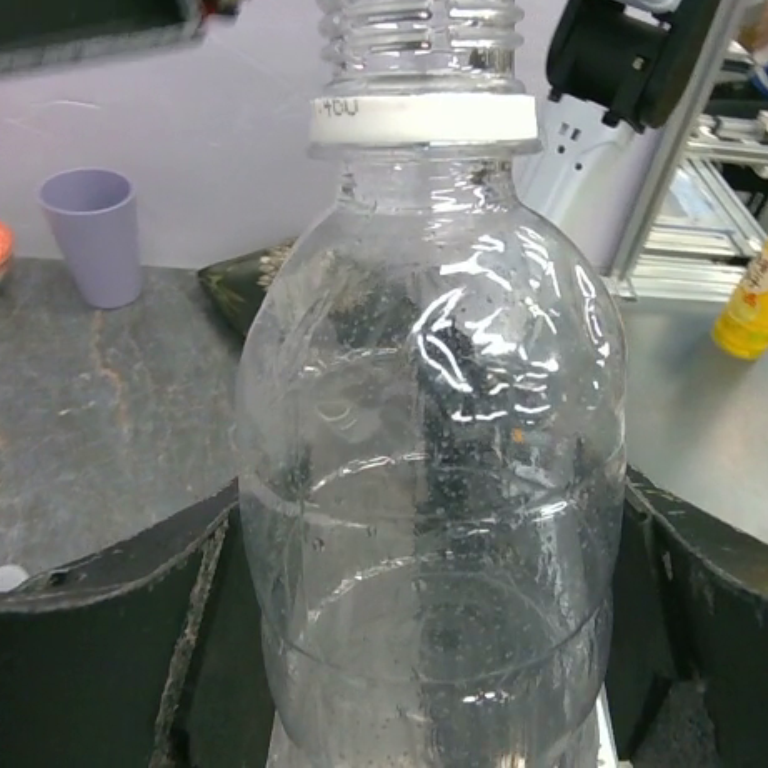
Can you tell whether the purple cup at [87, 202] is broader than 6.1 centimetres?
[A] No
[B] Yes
B
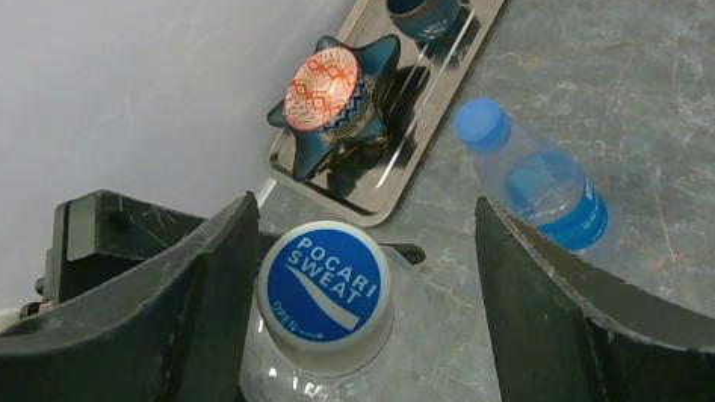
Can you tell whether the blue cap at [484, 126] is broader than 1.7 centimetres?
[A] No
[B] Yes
B
